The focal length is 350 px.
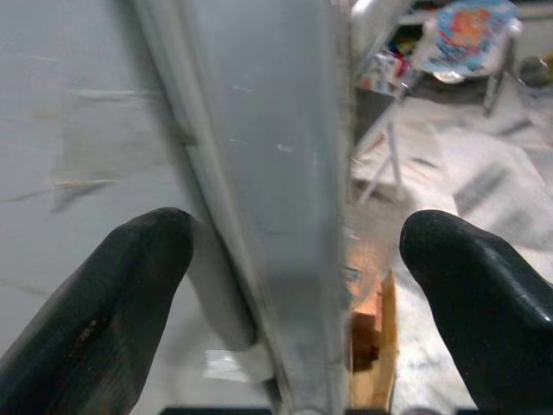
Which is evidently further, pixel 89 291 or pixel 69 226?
pixel 69 226

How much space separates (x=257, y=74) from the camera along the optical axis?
0.077 m

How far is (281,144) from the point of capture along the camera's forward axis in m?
0.088

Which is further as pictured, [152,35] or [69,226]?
[69,226]

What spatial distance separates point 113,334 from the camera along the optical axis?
6.1cm

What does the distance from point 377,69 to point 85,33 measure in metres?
1.015

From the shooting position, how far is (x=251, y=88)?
79mm

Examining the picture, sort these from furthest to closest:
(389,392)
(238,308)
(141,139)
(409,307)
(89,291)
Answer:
(409,307), (389,392), (238,308), (141,139), (89,291)

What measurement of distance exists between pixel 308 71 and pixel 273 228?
4.8 cm

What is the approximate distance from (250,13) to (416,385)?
885 mm

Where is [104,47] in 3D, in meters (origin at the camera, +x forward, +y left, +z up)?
(0.072, 0.036, 0.033)

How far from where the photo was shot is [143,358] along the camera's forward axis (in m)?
0.074

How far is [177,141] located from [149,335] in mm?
46

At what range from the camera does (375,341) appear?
77.4cm

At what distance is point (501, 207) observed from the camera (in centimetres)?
109.6

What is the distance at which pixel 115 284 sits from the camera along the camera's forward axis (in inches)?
2.48

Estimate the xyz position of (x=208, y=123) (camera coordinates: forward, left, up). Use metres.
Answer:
(0.081, 0.016, 0.019)

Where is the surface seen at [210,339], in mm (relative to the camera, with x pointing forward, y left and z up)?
(152, 30, -58)

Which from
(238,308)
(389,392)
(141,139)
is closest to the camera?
(141,139)

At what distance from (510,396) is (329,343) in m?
0.092

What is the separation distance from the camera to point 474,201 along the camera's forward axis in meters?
1.125

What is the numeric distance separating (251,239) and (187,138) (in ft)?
0.124
